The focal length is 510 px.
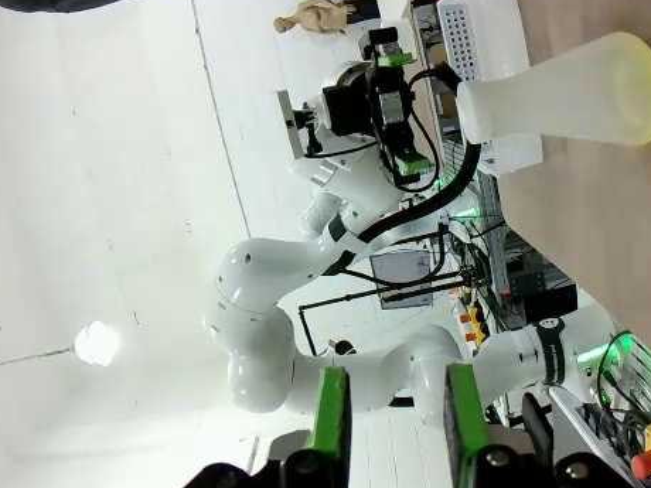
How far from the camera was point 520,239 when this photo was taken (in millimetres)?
2099

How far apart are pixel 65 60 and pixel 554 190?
4.782 metres

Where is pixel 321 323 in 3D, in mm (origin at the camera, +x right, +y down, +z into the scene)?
(-32, 627, 4025)

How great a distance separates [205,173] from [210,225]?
0.495 meters

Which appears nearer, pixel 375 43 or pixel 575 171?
pixel 375 43

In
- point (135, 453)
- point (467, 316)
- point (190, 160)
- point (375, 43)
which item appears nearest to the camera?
point (375, 43)

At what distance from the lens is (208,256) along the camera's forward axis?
4828mm

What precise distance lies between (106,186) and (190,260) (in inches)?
42.92

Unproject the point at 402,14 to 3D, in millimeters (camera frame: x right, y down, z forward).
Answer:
(257, -814, 1670)

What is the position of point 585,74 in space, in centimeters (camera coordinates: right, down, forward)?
(22.1, -15.0, 38.5)

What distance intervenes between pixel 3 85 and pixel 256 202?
2846 mm

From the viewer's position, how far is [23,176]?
14.472 feet

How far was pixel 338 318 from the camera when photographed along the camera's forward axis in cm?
396.8

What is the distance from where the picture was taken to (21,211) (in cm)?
449.5

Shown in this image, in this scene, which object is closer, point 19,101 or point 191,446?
point 191,446

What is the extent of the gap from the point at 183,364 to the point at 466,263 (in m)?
3.554

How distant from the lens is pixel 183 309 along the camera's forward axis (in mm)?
4944

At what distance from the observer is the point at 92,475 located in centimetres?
345.7

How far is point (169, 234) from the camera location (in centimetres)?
473.6

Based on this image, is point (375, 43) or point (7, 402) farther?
point (7, 402)

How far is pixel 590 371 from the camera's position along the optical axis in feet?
2.687

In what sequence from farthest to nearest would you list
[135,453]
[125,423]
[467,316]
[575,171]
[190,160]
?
[190,160] > [125,423] > [135,453] > [467,316] > [575,171]

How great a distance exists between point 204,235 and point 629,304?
452.7cm
